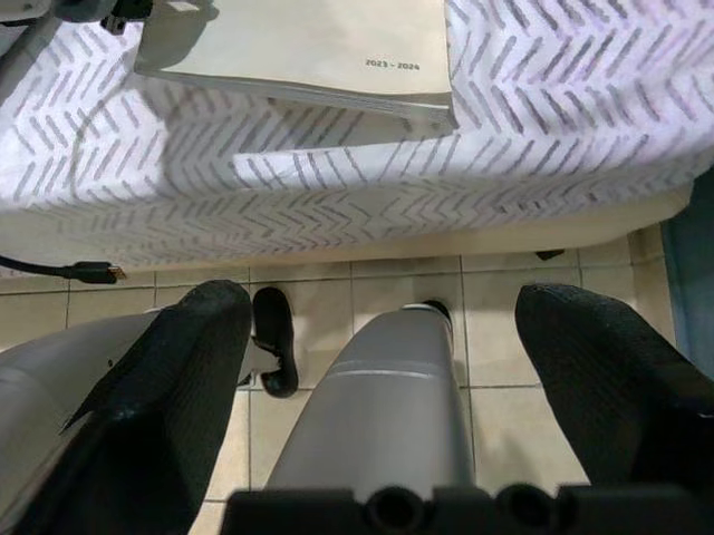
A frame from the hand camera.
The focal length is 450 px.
What's the depth to the spot at 267,394 (cm)? Tell me briefly.
75.6 centimeters, roughly.
Report the point-to-point distance between the spot at 150,110 and the spot at 478,405. Report lengths in cm. Answer in a sentence.
I get 60.3 centimeters.
I'd like to know which is nearer the camera: the spot at 478,405 or the spot at 150,110. Answer in a sentence.
The spot at 150,110 is nearer.
Which of the spot at 298,152 and the spot at 587,338 is at the greater distance from the camera? Answer in a sentence.
My answer is the spot at 298,152.
Estimate, in the real 3D scene, the distance from the spot at 267,394 to the spot at 355,130. Report lengths in cm. Tell me briefly.
Roughly 55.0 centimeters.
